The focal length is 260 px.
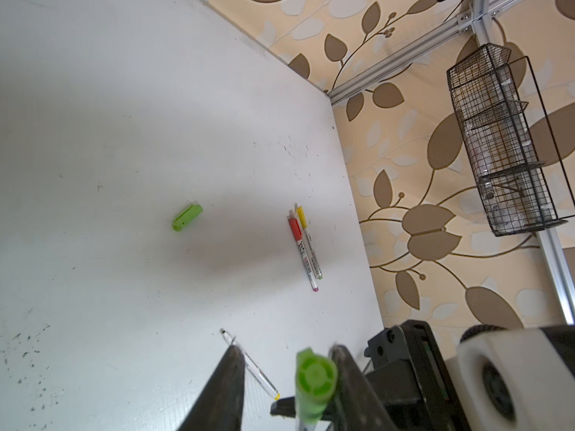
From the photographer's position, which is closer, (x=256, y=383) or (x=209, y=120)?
(x=256, y=383)

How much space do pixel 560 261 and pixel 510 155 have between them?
0.23m

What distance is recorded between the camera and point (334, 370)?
0.08 metres

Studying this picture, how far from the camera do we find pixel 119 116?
27.3cm

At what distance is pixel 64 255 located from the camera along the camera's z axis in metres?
0.21

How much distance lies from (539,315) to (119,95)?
0.88 metres

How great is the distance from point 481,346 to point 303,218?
400 mm

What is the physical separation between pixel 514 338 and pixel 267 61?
59.0 cm

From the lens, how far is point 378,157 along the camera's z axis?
2.561 feet

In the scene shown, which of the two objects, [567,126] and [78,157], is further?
[567,126]

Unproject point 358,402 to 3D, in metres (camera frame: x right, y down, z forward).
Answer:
(0.019, 0.046, 0.067)

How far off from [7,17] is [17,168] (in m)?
0.13

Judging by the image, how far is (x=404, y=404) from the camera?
0.14 m

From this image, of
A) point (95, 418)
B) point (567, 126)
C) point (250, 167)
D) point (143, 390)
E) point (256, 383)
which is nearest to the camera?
point (95, 418)

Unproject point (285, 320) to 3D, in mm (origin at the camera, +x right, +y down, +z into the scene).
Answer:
(-3, 156, 404)

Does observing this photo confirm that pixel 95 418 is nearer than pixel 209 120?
Yes

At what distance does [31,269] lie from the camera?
19.4 cm

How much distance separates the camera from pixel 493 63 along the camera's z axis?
0.57 metres

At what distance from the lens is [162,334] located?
0.26 m

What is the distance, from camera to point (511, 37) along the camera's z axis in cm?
58.5

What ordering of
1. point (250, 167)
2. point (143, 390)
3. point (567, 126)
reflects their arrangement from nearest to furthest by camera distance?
1. point (143, 390)
2. point (250, 167)
3. point (567, 126)

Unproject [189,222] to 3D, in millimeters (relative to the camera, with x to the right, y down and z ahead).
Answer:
(-118, 8, 310)

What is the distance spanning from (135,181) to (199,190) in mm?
78
